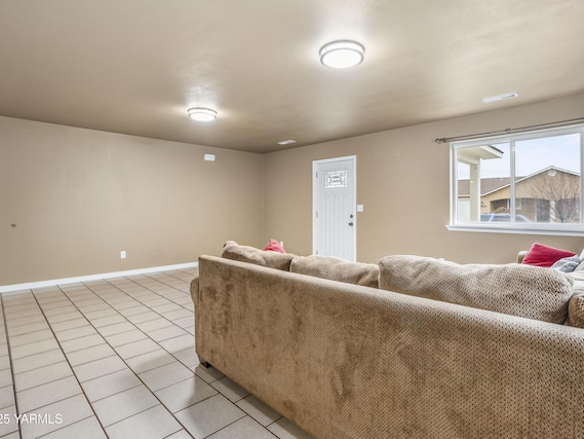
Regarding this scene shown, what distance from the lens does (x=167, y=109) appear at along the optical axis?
3831 mm

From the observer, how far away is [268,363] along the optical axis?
1.69m

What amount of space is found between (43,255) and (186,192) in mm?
2300

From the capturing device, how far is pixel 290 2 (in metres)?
1.83

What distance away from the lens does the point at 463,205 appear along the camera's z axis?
422 centimetres

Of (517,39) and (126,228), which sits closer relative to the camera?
(517,39)

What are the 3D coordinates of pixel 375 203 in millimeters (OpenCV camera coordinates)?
(1343, -264, 5077)

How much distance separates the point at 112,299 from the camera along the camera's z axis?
156 inches

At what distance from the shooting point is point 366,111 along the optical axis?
3887 mm

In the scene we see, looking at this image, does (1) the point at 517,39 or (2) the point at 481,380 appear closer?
(2) the point at 481,380

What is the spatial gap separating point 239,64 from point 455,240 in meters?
3.41

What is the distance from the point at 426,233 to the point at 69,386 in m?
4.18

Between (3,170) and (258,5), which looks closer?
(258,5)

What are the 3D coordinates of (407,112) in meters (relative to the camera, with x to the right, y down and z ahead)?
(1.45, -1.33, 3.93)

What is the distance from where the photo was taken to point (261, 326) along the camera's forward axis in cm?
172

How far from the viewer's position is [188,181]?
599 centimetres

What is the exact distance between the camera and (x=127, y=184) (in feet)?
17.3

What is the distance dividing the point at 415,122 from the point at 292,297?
149 inches

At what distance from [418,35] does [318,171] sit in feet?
12.8

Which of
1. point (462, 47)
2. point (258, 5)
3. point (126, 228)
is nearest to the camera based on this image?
point (258, 5)

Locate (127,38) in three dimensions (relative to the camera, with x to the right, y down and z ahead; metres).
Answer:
(-1.13, -1.25, 2.23)

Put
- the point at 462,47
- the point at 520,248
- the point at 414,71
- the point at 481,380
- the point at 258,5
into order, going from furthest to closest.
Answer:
the point at 520,248
the point at 414,71
the point at 462,47
the point at 258,5
the point at 481,380

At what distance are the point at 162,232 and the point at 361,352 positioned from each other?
5.11m
